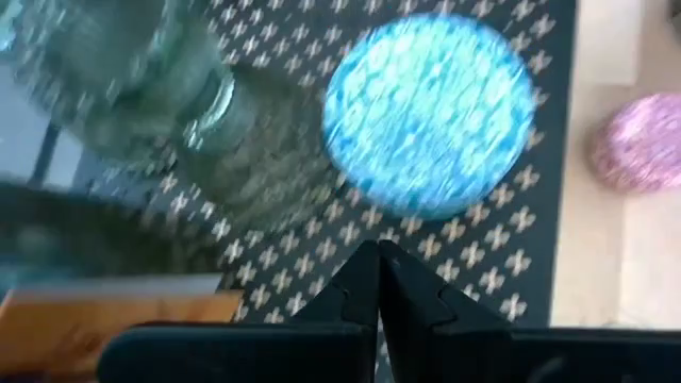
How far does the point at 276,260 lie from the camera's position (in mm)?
144

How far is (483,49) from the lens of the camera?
11.3 cm

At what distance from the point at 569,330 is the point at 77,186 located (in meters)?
0.204

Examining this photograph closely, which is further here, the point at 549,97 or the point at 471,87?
the point at 549,97

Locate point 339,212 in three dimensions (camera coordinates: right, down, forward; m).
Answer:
(-0.002, 0.007, 0.143)

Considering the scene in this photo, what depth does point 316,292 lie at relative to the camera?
0.138m

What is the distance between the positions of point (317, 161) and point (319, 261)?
41mm

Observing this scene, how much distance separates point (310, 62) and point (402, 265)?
11.1 cm

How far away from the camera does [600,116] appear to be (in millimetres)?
257

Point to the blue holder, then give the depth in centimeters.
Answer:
(428,110), 11.3 centimeters

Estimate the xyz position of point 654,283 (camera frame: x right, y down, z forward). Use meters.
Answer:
(0.211, 0.060, 0.231)

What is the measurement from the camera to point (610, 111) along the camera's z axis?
25.7 centimetres

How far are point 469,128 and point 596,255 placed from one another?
20.1 cm

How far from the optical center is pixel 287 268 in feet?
0.467

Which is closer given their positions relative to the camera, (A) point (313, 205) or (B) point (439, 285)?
(B) point (439, 285)

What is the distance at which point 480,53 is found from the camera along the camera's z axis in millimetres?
113

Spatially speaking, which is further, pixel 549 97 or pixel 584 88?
pixel 584 88

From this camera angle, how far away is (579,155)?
255 mm
